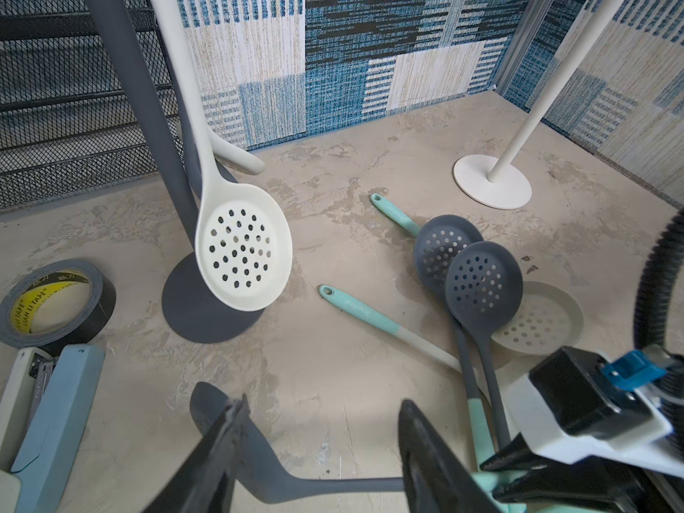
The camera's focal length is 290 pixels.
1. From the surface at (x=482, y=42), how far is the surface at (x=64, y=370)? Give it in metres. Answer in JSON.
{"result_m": 0.927}
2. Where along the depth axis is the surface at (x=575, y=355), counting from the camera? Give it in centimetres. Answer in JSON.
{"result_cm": 15.2}
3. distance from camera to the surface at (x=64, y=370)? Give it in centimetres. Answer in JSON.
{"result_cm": 26.5}
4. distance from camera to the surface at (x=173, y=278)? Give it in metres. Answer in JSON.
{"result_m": 0.367}
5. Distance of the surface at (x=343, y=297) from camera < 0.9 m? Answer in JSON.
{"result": true}
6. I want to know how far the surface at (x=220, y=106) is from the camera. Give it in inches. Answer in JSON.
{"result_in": 19.0}
